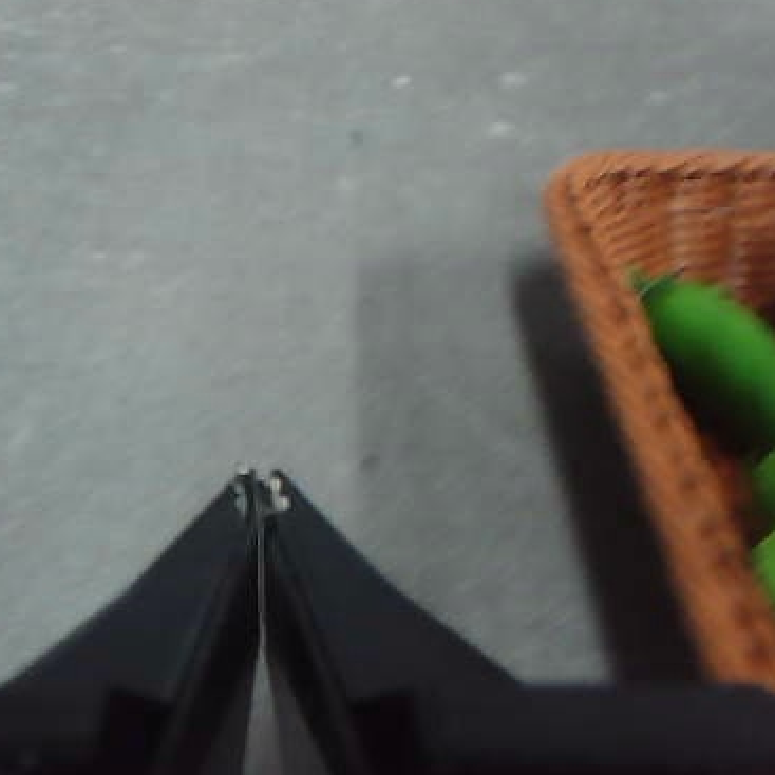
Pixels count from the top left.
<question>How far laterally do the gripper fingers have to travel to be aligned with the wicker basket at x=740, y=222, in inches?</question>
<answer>right by 6.7 in</answer>
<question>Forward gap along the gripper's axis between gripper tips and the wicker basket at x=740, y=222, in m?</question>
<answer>0.215 m</answer>
